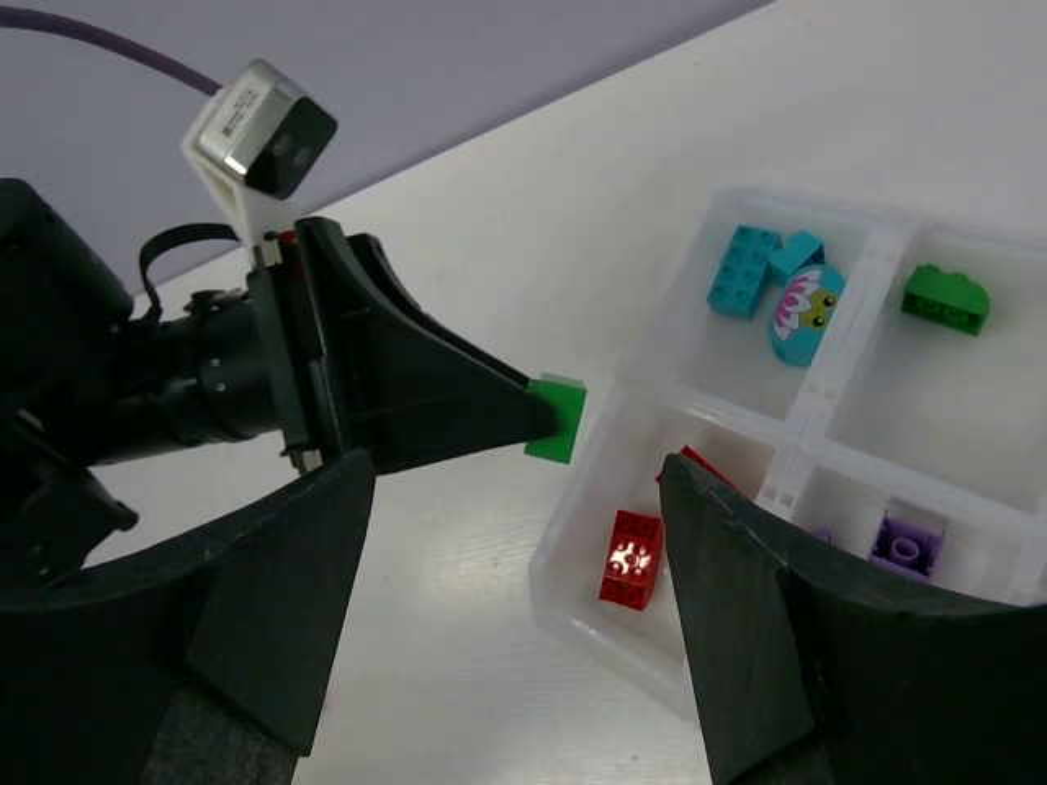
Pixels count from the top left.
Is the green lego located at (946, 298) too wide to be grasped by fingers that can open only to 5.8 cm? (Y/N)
N.
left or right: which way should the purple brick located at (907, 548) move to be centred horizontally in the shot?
Left.
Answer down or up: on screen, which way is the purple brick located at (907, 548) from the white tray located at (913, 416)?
Down.
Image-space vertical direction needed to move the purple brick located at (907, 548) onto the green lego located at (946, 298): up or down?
Up.
